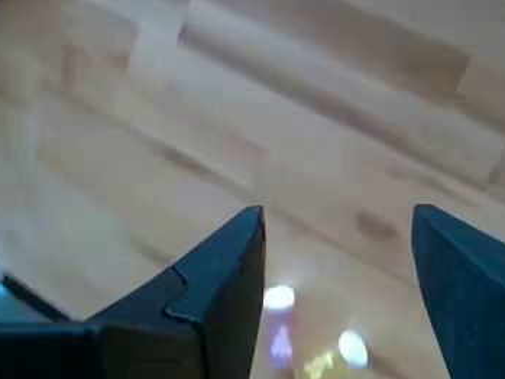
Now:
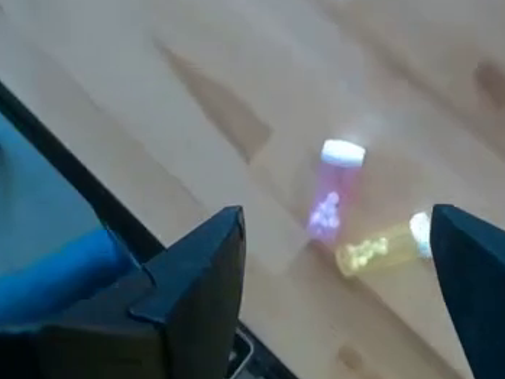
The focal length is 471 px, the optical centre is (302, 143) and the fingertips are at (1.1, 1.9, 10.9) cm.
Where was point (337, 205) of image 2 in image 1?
[288, 334]
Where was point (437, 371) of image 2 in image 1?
out of view
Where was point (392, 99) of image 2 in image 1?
[303, 250]
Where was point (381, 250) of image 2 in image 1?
[328, 363]
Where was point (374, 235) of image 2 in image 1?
[320, 351]
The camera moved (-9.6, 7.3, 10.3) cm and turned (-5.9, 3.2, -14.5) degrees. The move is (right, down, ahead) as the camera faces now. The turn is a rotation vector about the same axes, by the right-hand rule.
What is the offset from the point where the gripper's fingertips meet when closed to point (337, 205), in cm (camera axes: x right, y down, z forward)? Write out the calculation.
In image 1: (288, 334)
Lens distortion: small
With the camera's turn undone = (288, 334) rotated by (5.9, -3.2, 14.5) degrees = (223, 269)
Parallax in x = 223 - 337 = -114 px
Pixels from centre = 223 - 302 = -79 px
Depth = (focal length · move right - pixels from centre · move ahead) / parallax = (471 · (-9.6) - (-79) · 10.3) / (-114) = (-4521.6 - (-813.7)) / (-114) = -3707.9 / (-114) = 32.5 cm
Right of the camera = (x - centre x) · depth / focal length = (337 - 302) · 32.5 / 471 = 2.4 cm
Down from the camera = (y - centre y) · depth / focal length = (205 - 143) · 32.5 / 471 = 4.3 cm
Offset = (right, down, depth) - fingertips = (2.4, 4.3, 32.5) - (1.1, 1.9, 10.9) = (1.3, 2.4, 21.6) cm
Between the fingers? no
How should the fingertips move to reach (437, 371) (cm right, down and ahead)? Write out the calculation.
In image 1: out of view, so can't triangulate
Depth by eye ≈ 31.9 cm
Right of the camera ≈ 9.3 cm
Down from the camera ≈ 15.6 cm
Offset = (right, down, depth) - fingertips = (9.3, 15.6, 31.9) - (1.1, 1.9, 10.9) = (8.2, 13.7, 21.0) cm
Between the fingers? no
